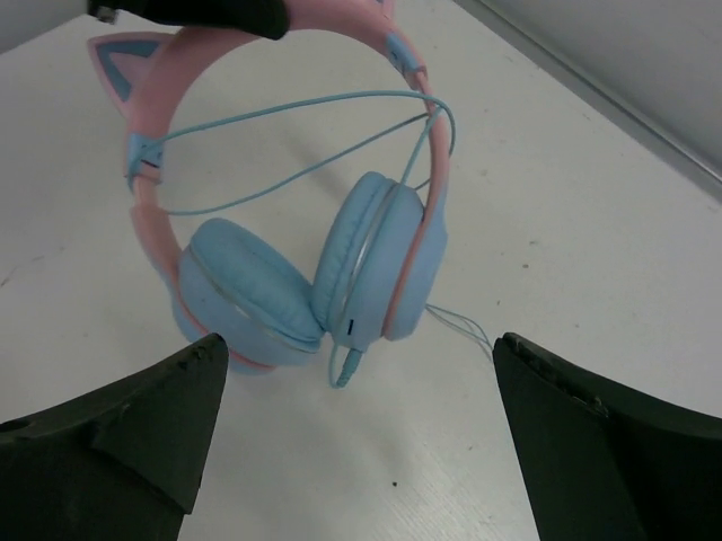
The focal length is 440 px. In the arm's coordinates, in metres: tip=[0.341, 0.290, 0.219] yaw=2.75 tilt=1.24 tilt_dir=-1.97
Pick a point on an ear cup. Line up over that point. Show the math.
Ear cup: at (241, 290)
Where the gripper would land: (351, 414)
Error right in the image ≈ -0.051 m
Error up in the image ≈ 0.037 m
Image right, in the arm's axes = (cos(yaw), sin(yaw)) = (cos(2.75), sin(2.75)) = (-0.924, 0.382)
Image up, in the arm's axes = (-sin(yaw), cos(yaw)) = (-0.382, -0.924)
Move = error right · image right + error up · image up = -0.051 · (-0.924, 0.382) + 0.037 · (-0.382, -0.924) = (0.033, -0.054) m
Goal = tip + move = (0.341, 0.290) + (0.033, -0.054) = (0.374, 0.236) m
Distance to move = √(0.033² + (-0.054)²) = 0.063 m
Lined up before moving (within 0.02 m)? 0.063 ≥ 0.02, so no
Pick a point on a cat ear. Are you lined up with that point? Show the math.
Cat ear: at (124, 55)
Where the gripper would land: (351, 414)
Error right in the image ≈ -0.120 m
Error up in the image ≈ 0.162 m
Image right, in the arm's axes = (cos(yaw), sin(yaw)) = (cos(2.75), sin(2.75)) = (-0.924, 0.382)
Image up, in the arm's axes = (-sin(yaw), cos(yaw)) = (-0.382, -0.924)
Move = error right · image right + error up · image up = -0.120 · (-0.924, 0.382) + 0.162 · (-0.382, -0.924) = (0.049, -0.196) m
Goal = tip + move = (0.341, 0.290) + (0.049, -0.196) = (0.390, 0.094) m
Distance to move = √(0.049² + (-0.196)²) = 0.202 m
Lined up (within 0.02 m)? 0.202 ≥ 0.02, so no
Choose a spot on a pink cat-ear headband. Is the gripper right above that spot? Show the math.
Pink cat-ear headband: at (149, 70)
Where the gripper would land: (351, 414)
Error right in the image ≈ -0.108 m
Error up in the image ≈ 0.157 m
Image right, in the arm's axes = (cos(yaw), sin(yaw)) = (cos(2.75), sin(2.75)) = (-0.924, 0.382)
Image up, in the arm's axes = (-sin(yaw), cos(yaw)) = (-0.382, -0.924)
Move = error right · image right + error up · image up = -0.108 · (-0.924, 0.382) + 0.157 · (-0.382, -0.924) = (0.040, -0.186) m
Goal = tip + move = (0.341, 0.290) + (0.040, -0.186) = (0.381, 0.104) m
Distance to move = √(0.040² + (-0.186)²) = 0.190 m
Lined up (within 0.02 m)? 0.190 ≥ 0.02, so no
